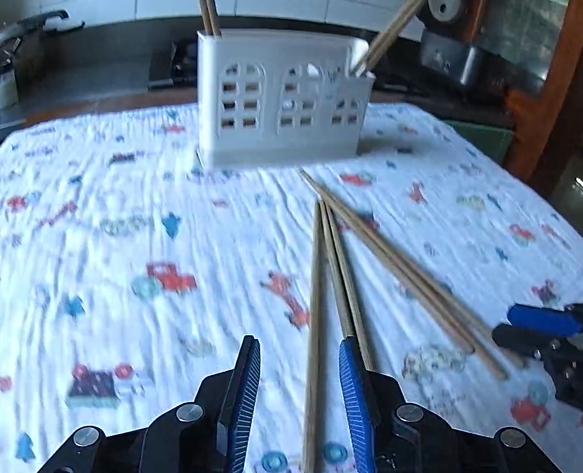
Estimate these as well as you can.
Tell me the distance from the camera to pixel (338, 242).
roughly 278 millimetres
Pixel (224, 193) is how far from the camera?
roughly 324 millimetres
depth from camera for the white caddy seen at (283, 102)
roughly 334 millimetres
Going by depth from the camera, is pixel (197, 220) the nearer one relative to pixel (463, 154)? (Y/N)
Y
Tell me the distance from the viewpoint to pixel (388, 287).
roughly 253 millimetres
What's the z-distance of pixel (54, 286) from the camera?
roughly 212 millimetres
Camera-to-pixel (129, 256) range?
roughly 247 millimetres
